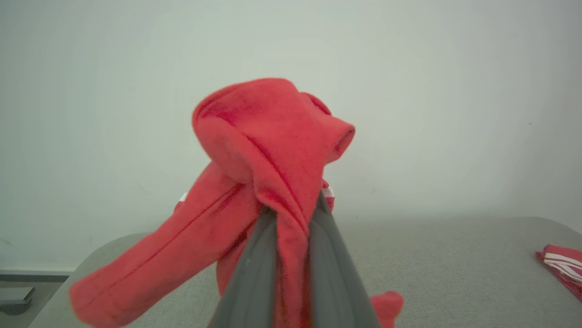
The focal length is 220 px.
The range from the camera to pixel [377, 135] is 0.525 m.
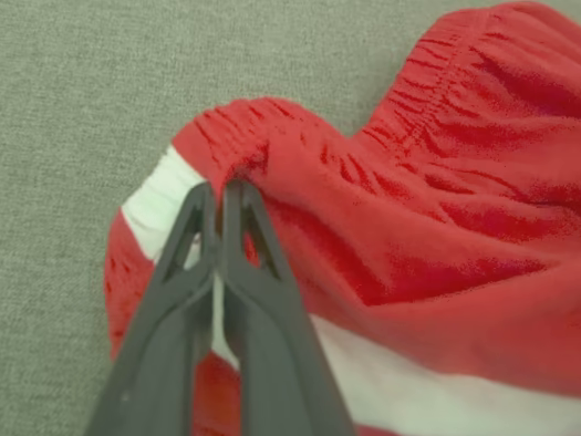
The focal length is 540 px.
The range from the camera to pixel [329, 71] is 0.216 m.
